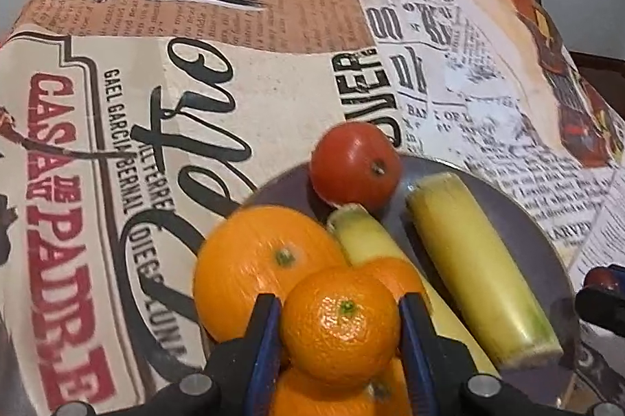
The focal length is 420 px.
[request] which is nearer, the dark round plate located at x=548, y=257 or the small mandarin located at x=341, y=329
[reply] The small mandarin
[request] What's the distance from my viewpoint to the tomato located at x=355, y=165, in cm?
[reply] Approx. 20.8 cm
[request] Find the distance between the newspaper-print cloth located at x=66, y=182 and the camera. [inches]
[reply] Approx. 9.0 in
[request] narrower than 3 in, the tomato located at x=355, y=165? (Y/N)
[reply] Y
